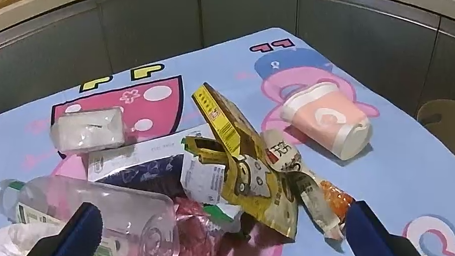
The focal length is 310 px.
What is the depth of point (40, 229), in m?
0.172
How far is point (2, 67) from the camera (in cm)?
60.1
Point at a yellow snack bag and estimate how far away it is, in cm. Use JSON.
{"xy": [251, 169], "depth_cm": 22.7}
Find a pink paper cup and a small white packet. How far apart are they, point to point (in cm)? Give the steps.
Pink paper cup: pixel (326, 122), depth ≈ 31.0 cm
Small white packet: pixel (89, 128), depth ≈ 25.0 cm
Offset in the image plane ≈ 22.6 cm
Depth offset = 31.0 − 25.0 = 6.0 cm
Total distance = √(offset in the image plane² + depth offset²) = √(22.6² + 6.0²) = 23.4 cm
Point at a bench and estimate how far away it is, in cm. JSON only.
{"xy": [416, 184], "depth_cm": 28.1}
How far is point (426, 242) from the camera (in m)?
0.228
